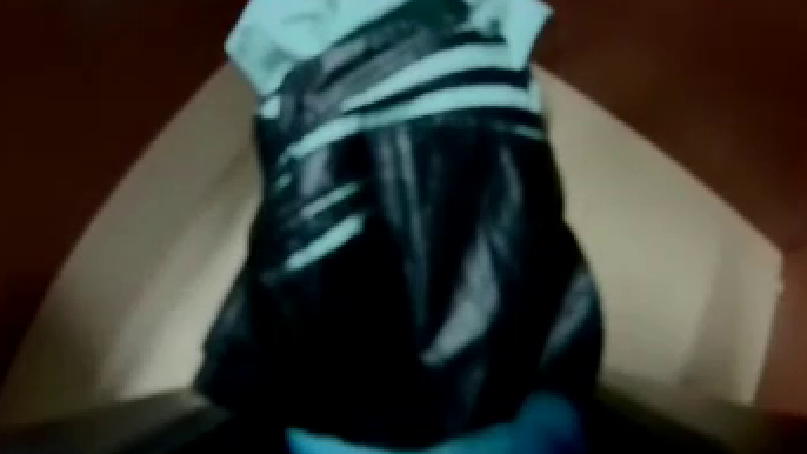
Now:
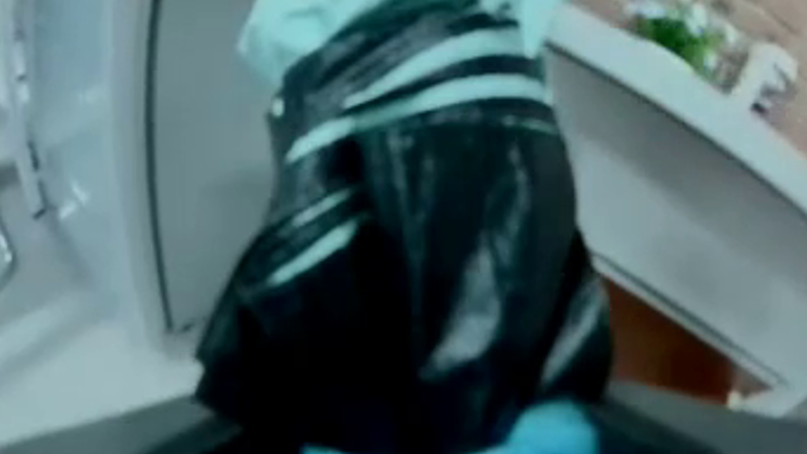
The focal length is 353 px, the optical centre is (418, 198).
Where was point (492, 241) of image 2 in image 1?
moved
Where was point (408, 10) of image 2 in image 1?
moved
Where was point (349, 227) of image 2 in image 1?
moved
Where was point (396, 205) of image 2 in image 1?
moved
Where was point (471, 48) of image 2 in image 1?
moved
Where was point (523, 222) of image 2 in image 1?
moved
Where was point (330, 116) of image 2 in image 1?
moved
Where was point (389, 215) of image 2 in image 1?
moved
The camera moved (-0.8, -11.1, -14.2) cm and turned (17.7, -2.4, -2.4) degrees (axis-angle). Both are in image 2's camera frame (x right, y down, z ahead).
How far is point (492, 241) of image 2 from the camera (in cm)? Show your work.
Same point in image 1: it moved, so can't triangulate
Depth by eye ~ 8.3 cm
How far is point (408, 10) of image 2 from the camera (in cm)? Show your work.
Same point in image 1: it moved, so can't triangulate
Depth by eye ~ 8.9 cm
